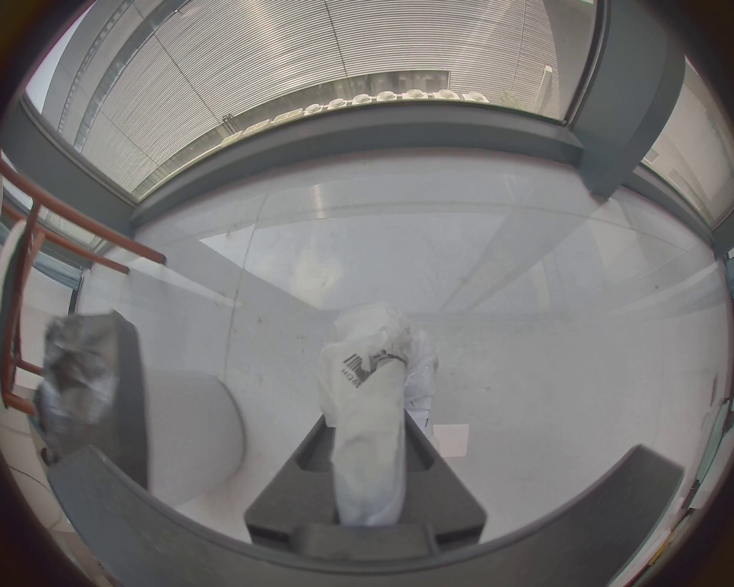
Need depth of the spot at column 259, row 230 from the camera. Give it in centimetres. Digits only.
29.8
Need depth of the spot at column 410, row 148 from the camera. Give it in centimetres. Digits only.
30.2
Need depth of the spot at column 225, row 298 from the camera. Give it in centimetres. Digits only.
26.9
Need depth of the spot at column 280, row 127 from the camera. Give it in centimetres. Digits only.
32.7
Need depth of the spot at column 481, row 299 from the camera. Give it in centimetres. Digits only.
20.7
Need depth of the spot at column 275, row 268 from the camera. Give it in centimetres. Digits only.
26.7
